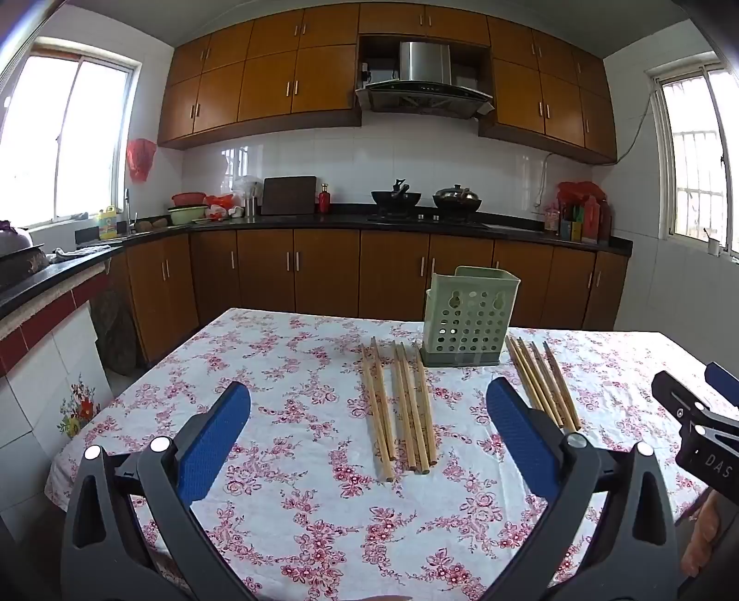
Operator: For the green perforated utensil holder at 469,319 and the floral tablecloth at 300,499, how much farther from the camera is the first in m?
Robot: 0.19 meters
Operator: What's the distance between pixel 134,273 and pixel 360,187 in m?
Robot: 1.56 meters
Operator: Give the depth of pixel 572,291 relative to the camera. (Unit: m)
Robot: 1.48 meters
